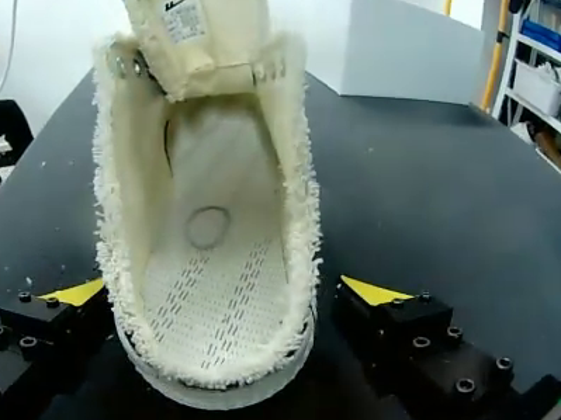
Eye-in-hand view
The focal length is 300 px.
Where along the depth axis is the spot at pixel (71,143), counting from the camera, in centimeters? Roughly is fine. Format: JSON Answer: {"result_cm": 21}
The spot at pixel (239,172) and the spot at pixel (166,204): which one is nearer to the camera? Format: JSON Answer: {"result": "spot at pixel (166,204)"}
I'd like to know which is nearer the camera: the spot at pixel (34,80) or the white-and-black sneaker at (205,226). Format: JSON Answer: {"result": "white-and-black sneaker at (205,226)"}
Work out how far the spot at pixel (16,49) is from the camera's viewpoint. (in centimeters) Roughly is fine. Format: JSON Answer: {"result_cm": 93}
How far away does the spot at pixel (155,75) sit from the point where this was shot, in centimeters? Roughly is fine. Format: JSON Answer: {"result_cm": 14}
